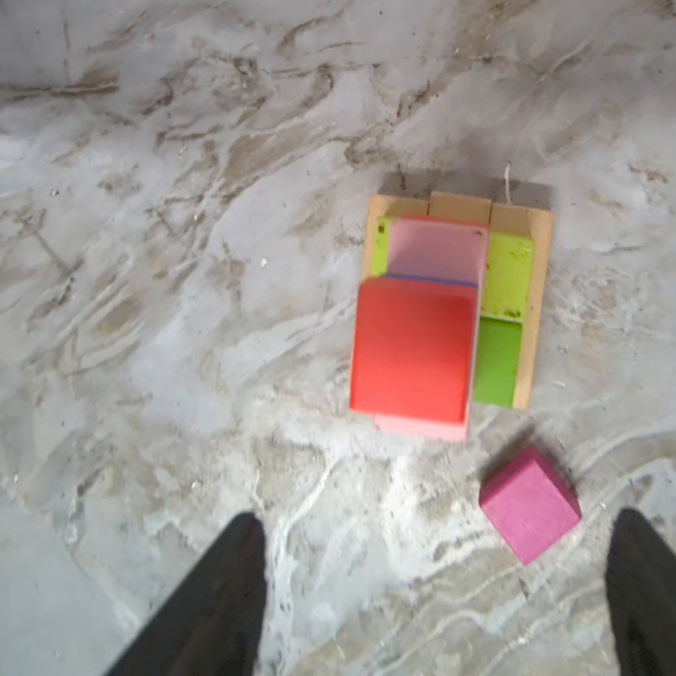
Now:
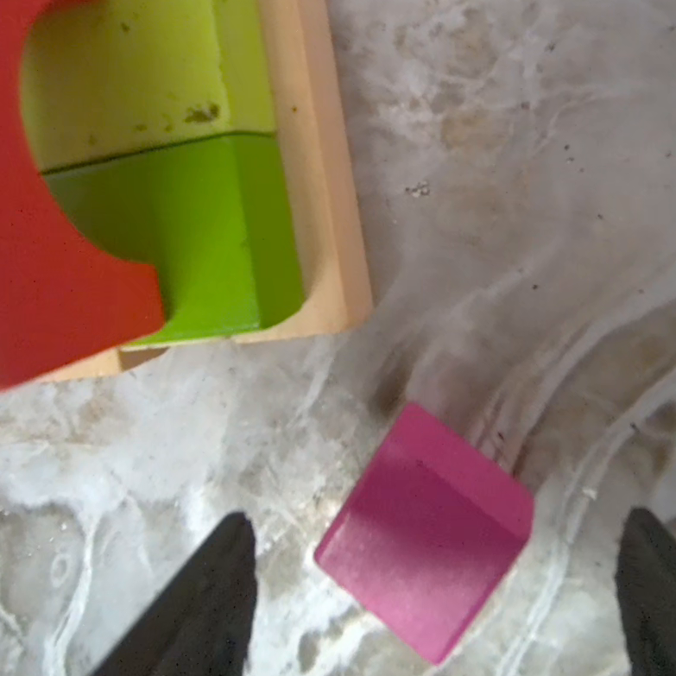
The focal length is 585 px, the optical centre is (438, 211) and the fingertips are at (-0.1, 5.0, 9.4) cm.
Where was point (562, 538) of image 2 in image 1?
[585, 522]
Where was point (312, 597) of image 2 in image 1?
[450, 525]
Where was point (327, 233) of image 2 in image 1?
[527, 363]
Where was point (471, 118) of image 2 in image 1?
[597, 326]
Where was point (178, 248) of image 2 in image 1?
[482, 363]
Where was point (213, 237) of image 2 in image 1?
[501, 364]
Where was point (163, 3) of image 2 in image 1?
[508, 263]
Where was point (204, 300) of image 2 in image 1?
[486, 388]
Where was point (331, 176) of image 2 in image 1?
[532, 336]
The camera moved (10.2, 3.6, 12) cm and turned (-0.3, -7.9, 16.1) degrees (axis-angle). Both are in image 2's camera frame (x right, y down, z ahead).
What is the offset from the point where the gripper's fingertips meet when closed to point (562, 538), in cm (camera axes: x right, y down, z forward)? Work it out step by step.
In image 1: (585, 522)
Lens distortion: small
With the camera's turn undone = (585, 522) rotated by (0.3, 7.9, -16.1) degrees = (759, 468)
Shift in x = 759 − 562 = 197 px
Pixels from centre = 759 − 438 = 321 px
Depth = (focal length × move right − pixels from centre × move ahead) / shift = (585 × 10.2 − 321 × 12) / 197 = (5967 − 3852) / 197 = 2115 / 197 = 10.7 cm
Right of the camera ≈ 2.3 cm
Down from the camera ≈ 5.6 cm
Offset = (right, down, depth) − fingertips = (2.3, 5.6, 10.7) − (-0.1, 5.0, 9.4) = (2.4, 0.6, 1.3) cm
Would the fingertips close on that exact spot? maybe
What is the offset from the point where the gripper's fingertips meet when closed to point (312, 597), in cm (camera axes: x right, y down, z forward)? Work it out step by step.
In image 1: (450, 525)
Lens distortion: small
With the camera's turn undone = (450, 525) rotated by (0.3, 7.9, -16.1) degrees = (619, 501)
Shift in x = 619 − 312 = 307 px
Pixels from centre = 619 − 438 = 181 px
Depth = (focal length × move right − pixels from centre × move ahead) / shift = (585 × 10.2 − 181 × 12) / 307 = (5967 − 2172) / 307 = 3795 / 307 = 12.4 cm
Right of the camera ≈ -2.7 cm
Down from the camera ≈ 7.7 cm
Offset = (right, down, depth) − fingertips = (-2.7, 7.7, 12.4) − (-0.1, 5.0, 9.4) = (-2.6, 2.7, 3.0) cm
Would the fingertips close on that exact spot? no
